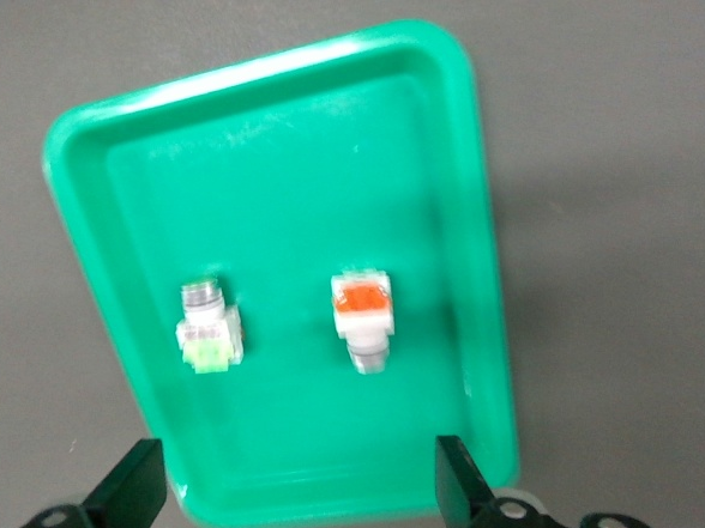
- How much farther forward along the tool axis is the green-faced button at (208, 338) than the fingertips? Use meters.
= 0.16
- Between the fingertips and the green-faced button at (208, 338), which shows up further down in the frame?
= the fingertips
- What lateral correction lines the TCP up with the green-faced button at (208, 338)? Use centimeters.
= 7 left
